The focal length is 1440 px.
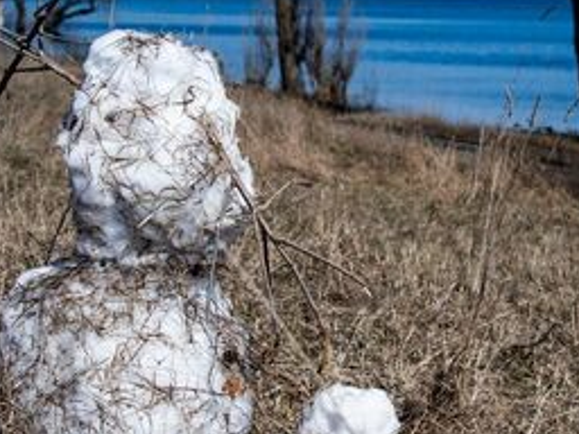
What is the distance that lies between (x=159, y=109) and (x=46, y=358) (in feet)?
2.11

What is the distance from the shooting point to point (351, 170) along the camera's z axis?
1060cm

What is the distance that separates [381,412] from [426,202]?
5.12 metres

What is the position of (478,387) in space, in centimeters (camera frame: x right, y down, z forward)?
(57, 51, 429)

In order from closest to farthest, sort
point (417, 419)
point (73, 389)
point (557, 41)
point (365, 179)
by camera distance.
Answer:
point (73, 389)
point (417, 419)
point (365, 179)
point (557, 41)

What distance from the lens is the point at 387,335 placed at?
5036mm

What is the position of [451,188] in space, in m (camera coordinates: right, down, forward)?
(1.06, -0.19, 9.43)

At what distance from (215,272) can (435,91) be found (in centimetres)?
2403

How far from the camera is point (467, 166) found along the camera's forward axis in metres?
10.8

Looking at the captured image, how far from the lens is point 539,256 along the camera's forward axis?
6.87 m

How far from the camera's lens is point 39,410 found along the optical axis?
3.40 m

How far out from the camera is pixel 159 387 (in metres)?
3.37

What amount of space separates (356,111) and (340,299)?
15.0 meters

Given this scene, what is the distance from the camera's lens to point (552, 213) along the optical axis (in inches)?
364

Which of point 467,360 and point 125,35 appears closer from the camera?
point 125,35

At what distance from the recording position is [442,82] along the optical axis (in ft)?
98.6

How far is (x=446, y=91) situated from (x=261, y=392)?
77.5ft

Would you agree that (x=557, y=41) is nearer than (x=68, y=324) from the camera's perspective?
No

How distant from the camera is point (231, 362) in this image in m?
3.56

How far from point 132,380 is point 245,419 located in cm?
33

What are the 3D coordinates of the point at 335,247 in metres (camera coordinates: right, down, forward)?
(0.20, 0.13, 6.28)

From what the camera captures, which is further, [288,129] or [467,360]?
[288,129]

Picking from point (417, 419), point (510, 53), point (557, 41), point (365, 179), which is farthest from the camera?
point (557, 41)
